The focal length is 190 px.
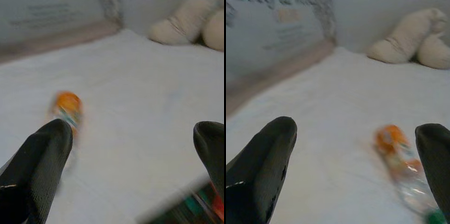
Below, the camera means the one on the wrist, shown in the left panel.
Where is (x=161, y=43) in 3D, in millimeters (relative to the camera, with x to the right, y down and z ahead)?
(240, -331, 901)

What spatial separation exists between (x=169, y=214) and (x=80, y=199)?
0.376ft

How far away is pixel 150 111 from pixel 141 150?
0.129 m

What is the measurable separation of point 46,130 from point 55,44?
821 mm

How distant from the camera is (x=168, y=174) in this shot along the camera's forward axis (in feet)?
0.939

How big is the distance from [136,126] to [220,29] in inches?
28.84

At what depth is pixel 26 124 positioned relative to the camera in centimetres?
37.5

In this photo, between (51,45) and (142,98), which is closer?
(142,98)

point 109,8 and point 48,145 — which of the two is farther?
point 109,8

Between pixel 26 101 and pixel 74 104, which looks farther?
pixel 26 101

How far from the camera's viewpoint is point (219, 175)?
0.080 metres

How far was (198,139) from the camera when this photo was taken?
98 millimetres

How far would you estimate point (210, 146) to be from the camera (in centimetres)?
8.6

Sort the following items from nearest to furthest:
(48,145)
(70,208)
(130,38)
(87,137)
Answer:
(48,145) < (70,208) < (87,137) < (130,38)

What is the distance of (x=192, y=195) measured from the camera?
25.0 cm

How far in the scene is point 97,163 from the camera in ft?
0.994

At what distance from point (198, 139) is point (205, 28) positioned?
95.2 centimetres

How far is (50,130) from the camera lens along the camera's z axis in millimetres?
84

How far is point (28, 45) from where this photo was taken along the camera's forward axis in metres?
0.776

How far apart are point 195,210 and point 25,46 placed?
0.800 meters

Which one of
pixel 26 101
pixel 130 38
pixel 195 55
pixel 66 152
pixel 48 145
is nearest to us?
pixel 48 145

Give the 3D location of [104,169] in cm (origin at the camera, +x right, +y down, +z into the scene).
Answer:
(-1.1, 8.9, 29.4)

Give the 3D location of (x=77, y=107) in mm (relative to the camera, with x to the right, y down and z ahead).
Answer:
(-66, -9, 367)
